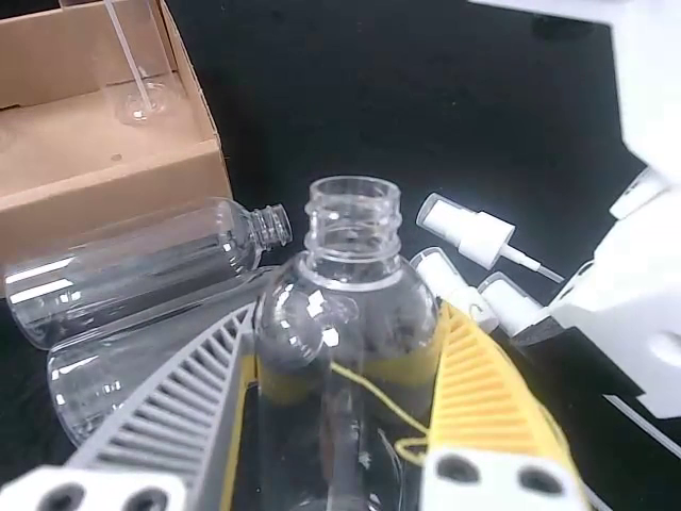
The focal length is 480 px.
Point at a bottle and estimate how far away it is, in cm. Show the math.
Pixel: (348, 306)
Endpoints: (257, 345), (432, 341)
Apparent span = √((432 − 257)² + (345 − 341)²) = 175 px
Physical span ≈ 4.0 cm
Distance from the camera = focal length × physical span / apparent span = 480 × 4.0 / 175 = 11.0 cm
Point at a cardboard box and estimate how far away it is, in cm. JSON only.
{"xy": [53, 127], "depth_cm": 29.3}
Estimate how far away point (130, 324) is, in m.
0.194
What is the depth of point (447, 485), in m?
0.072
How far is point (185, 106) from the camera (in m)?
0.303
